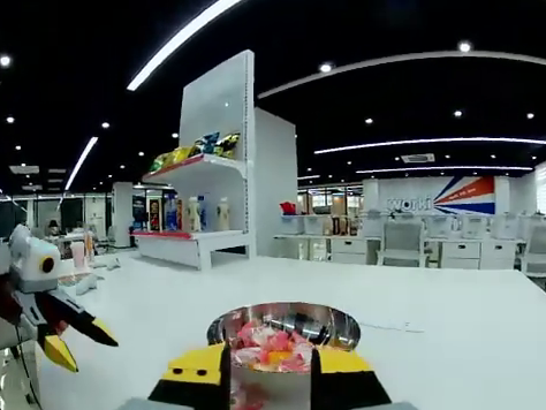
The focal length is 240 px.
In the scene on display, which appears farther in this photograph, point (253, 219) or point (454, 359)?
point (253, 219)

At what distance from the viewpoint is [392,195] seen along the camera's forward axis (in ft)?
25.55

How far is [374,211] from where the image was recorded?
87.94 inches

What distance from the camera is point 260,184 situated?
10.408ft

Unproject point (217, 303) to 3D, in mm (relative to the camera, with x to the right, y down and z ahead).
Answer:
(-156, 272, 625)

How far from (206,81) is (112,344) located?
1.78 metres

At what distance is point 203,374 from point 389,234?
93.38 inches

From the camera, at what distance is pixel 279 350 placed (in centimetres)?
28.6

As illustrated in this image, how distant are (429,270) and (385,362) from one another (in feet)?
2.34

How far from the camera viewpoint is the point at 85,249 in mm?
1188

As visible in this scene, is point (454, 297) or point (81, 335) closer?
point (81, 335)

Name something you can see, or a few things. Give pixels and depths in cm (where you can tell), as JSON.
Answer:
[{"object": "display shelf", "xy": [198, 202]}, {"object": "pink packet", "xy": [250, 407], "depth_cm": 20.7}, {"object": "bowl", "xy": [339, 319], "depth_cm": 31.9}]

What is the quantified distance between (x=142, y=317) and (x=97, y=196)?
7.63 meters

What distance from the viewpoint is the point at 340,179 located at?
612.9 cm

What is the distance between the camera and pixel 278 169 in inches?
139.07

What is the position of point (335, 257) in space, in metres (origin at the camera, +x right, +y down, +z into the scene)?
(0.674, 0.552, 2.499)

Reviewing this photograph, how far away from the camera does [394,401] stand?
0.20 m

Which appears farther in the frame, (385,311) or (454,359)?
(385,311)
